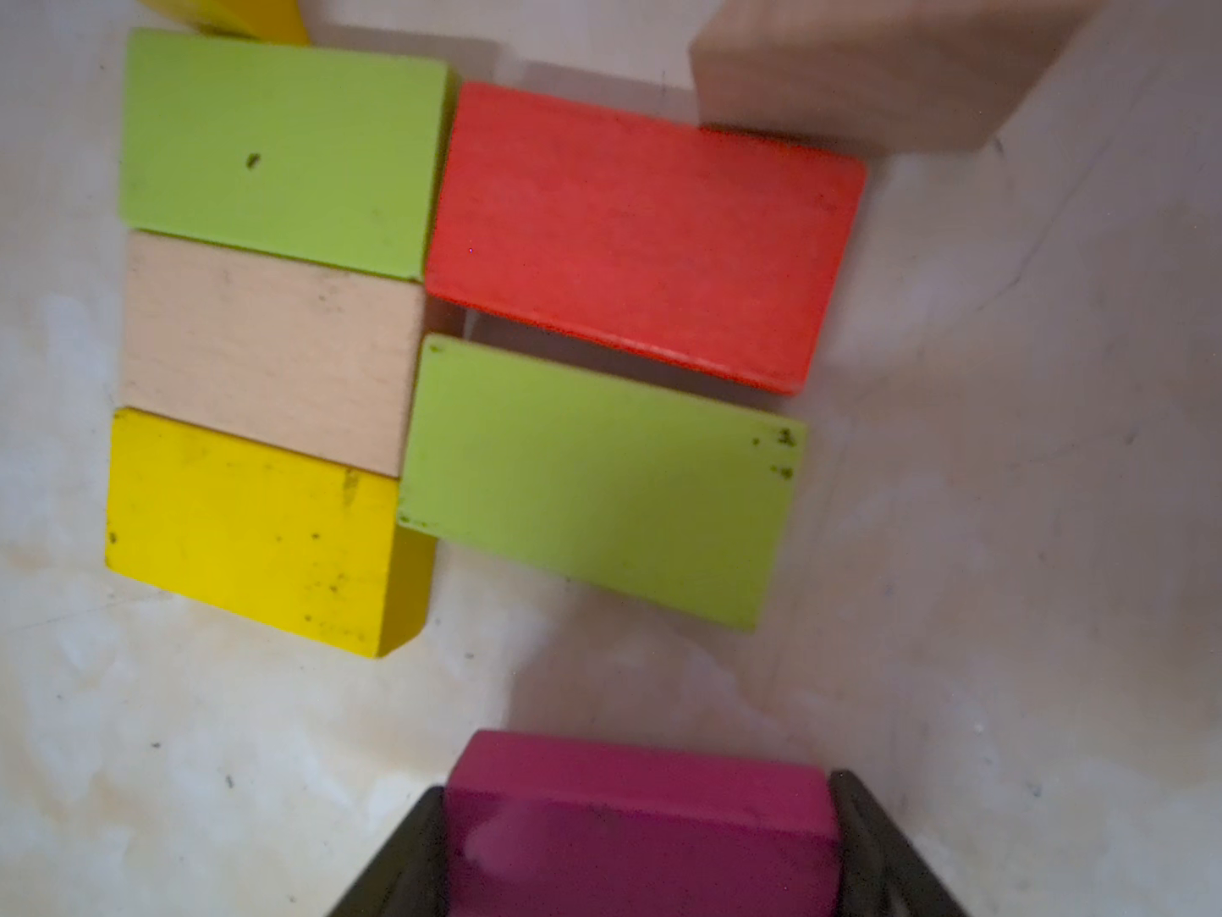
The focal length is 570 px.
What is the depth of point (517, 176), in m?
0.08
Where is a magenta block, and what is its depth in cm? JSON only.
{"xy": [623, 855], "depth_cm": 8.5}
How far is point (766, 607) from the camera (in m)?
0.10
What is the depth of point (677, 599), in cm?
8.6
